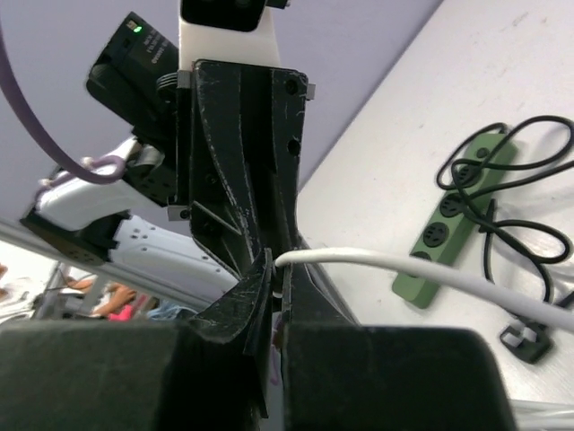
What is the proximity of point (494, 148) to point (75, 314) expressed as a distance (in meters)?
0.97

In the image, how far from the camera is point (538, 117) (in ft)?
1.44

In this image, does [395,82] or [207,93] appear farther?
[395,82]

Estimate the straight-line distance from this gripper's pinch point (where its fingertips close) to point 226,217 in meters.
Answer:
0.05

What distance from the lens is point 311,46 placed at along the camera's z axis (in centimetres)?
74.0

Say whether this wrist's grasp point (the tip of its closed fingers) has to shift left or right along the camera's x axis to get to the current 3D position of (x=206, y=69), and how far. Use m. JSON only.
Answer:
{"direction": "left", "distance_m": 0.038}

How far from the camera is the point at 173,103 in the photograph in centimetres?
25.2

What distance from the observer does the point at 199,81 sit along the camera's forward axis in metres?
0.17

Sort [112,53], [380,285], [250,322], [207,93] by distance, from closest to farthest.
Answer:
1. [250,322]
2. [207,93]
3. [112,53]
4. [380,285]

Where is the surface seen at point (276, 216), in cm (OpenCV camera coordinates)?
(-0.9, 0.2, 17.6)

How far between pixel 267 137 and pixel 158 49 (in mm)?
121

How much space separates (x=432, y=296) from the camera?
1.478ft

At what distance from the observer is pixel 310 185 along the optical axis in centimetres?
84.3

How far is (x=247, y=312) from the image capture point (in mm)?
83

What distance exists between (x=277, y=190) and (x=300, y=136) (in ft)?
0.12

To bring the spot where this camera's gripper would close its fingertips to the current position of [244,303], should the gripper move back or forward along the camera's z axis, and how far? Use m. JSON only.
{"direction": "back", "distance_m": 0.061}

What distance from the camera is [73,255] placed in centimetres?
47.6

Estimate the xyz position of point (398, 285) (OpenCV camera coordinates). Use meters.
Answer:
(0.139, 0.095, 0.469)

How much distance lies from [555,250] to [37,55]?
0.82 meters

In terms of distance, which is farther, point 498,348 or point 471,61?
point 471,61

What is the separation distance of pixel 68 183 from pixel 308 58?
1.783 feet

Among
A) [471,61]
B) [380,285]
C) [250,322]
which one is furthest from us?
[471,61]

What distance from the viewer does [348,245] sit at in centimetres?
63.2

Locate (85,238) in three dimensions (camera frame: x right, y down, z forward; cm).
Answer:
(-27.3, 3.2, 45.8)

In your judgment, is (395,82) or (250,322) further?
(395,82)

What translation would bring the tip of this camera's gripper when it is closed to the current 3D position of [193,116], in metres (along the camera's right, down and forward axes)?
(-0.048, -0.070, 0.038)

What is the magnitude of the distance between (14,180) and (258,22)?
700mm
